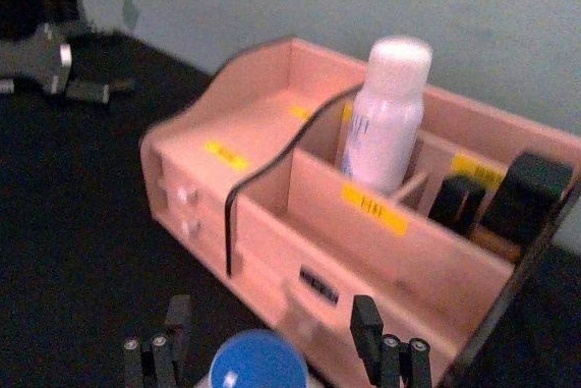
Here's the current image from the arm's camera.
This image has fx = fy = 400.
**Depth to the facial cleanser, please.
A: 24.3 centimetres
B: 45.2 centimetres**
A

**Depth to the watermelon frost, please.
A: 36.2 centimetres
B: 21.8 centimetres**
B

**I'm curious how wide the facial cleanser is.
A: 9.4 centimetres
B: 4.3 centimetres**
B

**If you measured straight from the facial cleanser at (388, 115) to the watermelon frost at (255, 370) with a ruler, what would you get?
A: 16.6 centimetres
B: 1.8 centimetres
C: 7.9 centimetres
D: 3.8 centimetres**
A

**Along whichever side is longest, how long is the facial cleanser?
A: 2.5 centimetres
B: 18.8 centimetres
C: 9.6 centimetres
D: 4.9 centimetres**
C

